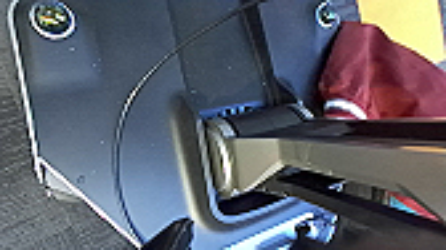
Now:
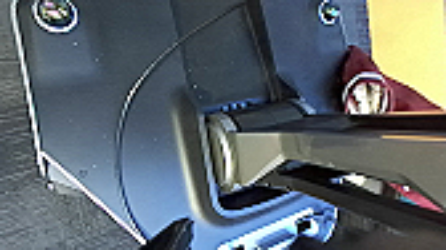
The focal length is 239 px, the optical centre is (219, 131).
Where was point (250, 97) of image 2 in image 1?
[248, 101]
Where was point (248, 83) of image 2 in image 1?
[246, 89]
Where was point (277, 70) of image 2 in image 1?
[274, 74]
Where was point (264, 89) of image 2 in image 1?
[261, 93]
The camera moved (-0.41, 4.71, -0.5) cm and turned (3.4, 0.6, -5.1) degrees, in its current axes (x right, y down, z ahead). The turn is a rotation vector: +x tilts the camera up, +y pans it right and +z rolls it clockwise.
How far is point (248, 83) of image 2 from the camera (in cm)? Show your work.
In image 1: (246, 89)
Lens distortion: small
Corrected for the turn = (246, 89) rotated by (-3.4, -0.6, 5.1) degrees = (246, 106)
Disparity in y = 106 - 83 = 23 px
Pixels from centre = 106 - 131 = -25 px
Depth = (focal length * move down - pixels from centre * move ahead) / disparity = (239 * 4.71 - (-25) * (-0.5)) / 23 = (1125.69 - 12.5) / 23 = 1113.19 / 23 = 48.4 cm
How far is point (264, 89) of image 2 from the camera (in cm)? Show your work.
In image 1: (261, 93)
Lens distortion: small
Corrected for the turn = (261, 93) rotated by (-3.4, -0.6, 5.1) degrees = (261, 111)
Disparity in y = 111 - 89 = 22 px
Pixels from centre = 111 - 131 = -20 px
Depth = (focal length * move down - pixels from centre * move ahead) / disparity = (239 * 4.71 - (-20) * (-0.5)) / 22 = (1125.69 - 10) / 22 = 1115.69 / 22 = 50.7 cm
